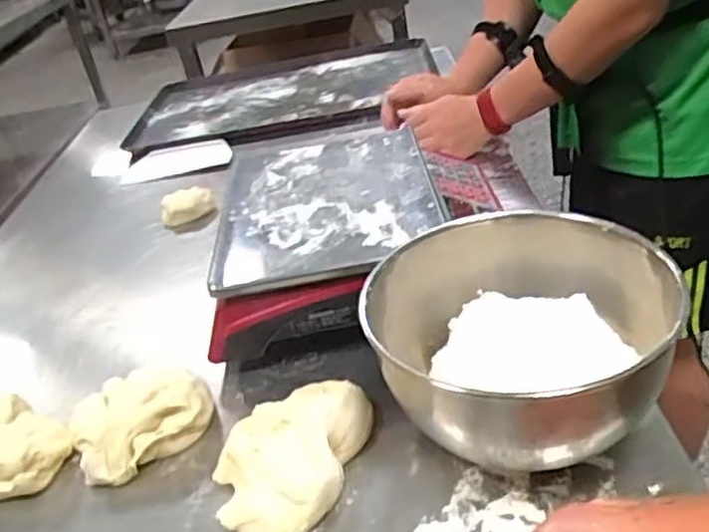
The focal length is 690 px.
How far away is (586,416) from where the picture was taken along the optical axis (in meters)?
0.444

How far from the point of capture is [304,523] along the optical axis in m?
0.500

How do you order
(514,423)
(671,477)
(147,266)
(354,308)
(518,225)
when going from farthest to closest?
(147,266)
(354,308)
(518,225)
(671,477)
(514,423)

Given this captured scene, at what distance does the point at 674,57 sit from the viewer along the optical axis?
84.5cm

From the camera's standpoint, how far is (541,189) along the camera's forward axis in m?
2.415

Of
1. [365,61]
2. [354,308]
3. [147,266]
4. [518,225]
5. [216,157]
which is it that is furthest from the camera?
[365,61]

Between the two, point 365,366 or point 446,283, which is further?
point 365,366

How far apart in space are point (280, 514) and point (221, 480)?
0.260 ft

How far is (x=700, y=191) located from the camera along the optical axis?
0.898 meters

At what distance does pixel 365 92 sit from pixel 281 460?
33.55 inches

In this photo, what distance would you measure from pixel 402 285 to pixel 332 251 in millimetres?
84

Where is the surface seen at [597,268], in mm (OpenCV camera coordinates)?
(199, 2, 567)

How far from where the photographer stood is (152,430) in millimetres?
585

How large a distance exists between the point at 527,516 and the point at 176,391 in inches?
11.98

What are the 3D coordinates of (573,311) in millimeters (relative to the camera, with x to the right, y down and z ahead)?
(190, 39, 602)

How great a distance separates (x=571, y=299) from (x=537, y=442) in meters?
0.187

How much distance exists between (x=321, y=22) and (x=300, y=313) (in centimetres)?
161.1

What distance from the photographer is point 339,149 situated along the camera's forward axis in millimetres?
808

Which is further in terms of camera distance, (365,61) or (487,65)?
(365,61)

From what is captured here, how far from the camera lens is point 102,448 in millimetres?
579

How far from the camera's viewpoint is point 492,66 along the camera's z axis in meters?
1.025

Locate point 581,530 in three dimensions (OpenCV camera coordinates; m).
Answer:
(0.126, 0.147, 0.385)

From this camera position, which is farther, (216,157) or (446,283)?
(216,157)
